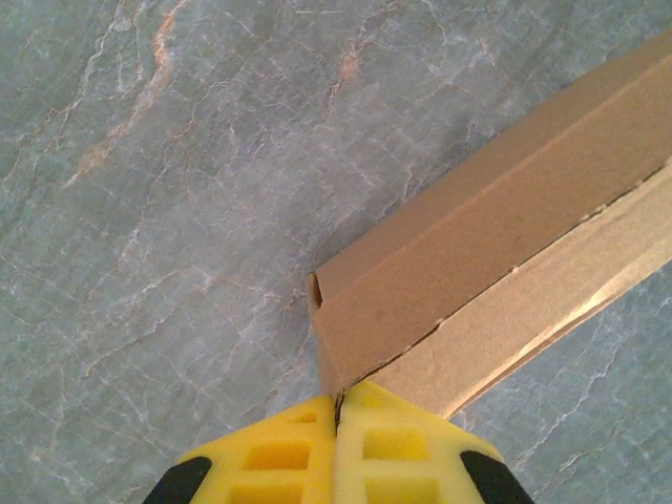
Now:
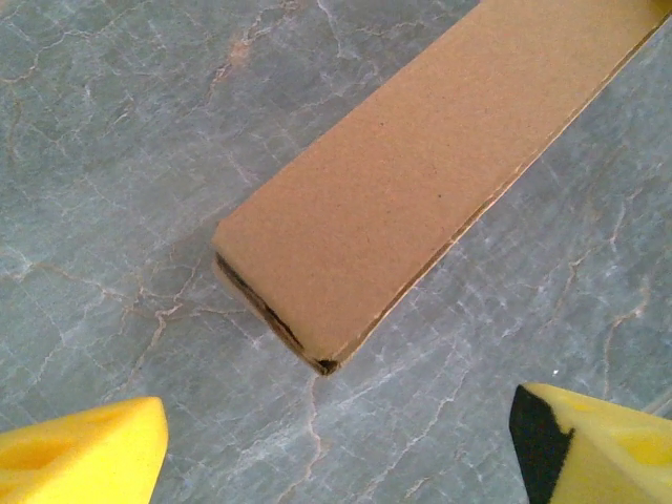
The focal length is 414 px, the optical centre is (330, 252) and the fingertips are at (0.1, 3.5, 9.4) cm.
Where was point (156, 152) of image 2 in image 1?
[291, 171]
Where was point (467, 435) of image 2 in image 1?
[626, 411]
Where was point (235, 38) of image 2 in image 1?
[344, 53]
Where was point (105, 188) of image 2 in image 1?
[255, 209]
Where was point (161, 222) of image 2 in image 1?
[302, 231]
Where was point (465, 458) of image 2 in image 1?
[626, 435]
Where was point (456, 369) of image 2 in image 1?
[605, 343]
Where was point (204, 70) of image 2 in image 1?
[321, 90]
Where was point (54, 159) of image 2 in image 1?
[215, 192]
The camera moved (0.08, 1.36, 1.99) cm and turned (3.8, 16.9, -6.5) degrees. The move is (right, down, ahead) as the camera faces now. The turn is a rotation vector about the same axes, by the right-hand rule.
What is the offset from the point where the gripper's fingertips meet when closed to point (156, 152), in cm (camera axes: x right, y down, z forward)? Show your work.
In image 1: (291, 171)
Lens distortion: small
Corrected for the turn = (291, 171) rotated by (-3.8, -16.9, 6.5) degrees = (171, 183)
Parallax in y = 183 - 152 = 31 px
Pixels from centre = 183 - 252 = -69 px
Depth = (focal length * move down - pixels from centre * move ahead) / parallax = (414 * 1.36 - (-69) * 1.99) / 31 = (563.04 - (-137.31)) / 31 = 700.35 / 31 = 22.6 cm
Right of the camera = (x - centre x) * depth / focal length = (156 - 330) * 22.6 / 414 = -9.5 cm
Down from the camera = (y - centre y) * depth / focal length = (152 - 252) * 22.6 / 414 = -5.5 cm
From the fingertips = (right, down, depth) - fingertips = (-9.5, -5.5, 22.6) - (0.1, 3.5, 9.4) = (-9.6, -9.0, 13.2) cm
Between the fingers? no
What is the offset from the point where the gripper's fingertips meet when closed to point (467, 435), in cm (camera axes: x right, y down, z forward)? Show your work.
In image 1: (626, 411)
Lens distortion: small, but the point shifts too little to triangulate reliably
Estimated depth ≈ 28.2 cm
Right of the camera = (x - centre x) * depth / focal length = (467 - 330) * 28.2 / 414 = 9.3 cm
Down from the camera = (y - centre y) * depth / focal length = (435 - 252) * 28.2 / 414 = 12.5 cm
From the fingertips = (right, down, depth) - fingertips = (9.3, 12.5, 28.2) - (0.1, 3.5, 9.4) = (9.2, 9.0, 18.8) cm
Between the fingers? no
